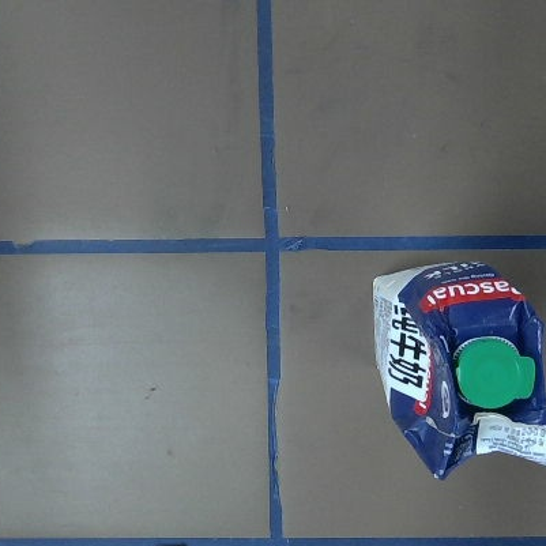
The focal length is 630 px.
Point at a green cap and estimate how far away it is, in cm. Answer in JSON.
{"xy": [496, 377], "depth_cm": 28.4}
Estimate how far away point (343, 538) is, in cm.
50.7
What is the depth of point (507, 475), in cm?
49.6
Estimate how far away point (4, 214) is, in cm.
45.8
